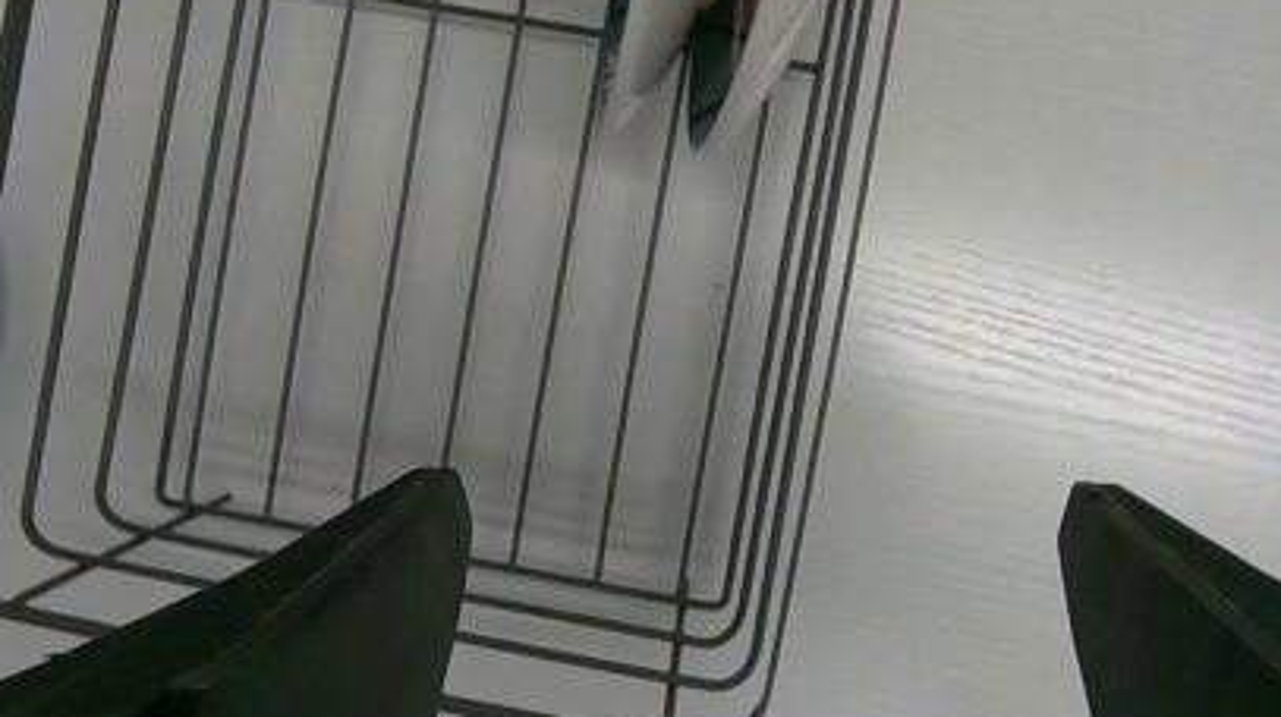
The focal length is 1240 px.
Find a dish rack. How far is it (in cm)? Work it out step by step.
Position in the image: (319, 240)
Endpoints: (4, 17), (869, 164)
Size in pixels = √((869 − 4)² + (164 − 17)²) = 877 px
True size ≈ 32.9 cm
Depth = focal length × true size ÷ size in pixels = 1240 × 32.9 ÷ 877 = 46.5 cm
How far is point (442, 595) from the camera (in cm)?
14.1
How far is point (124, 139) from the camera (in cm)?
46.5
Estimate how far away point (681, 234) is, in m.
0.454
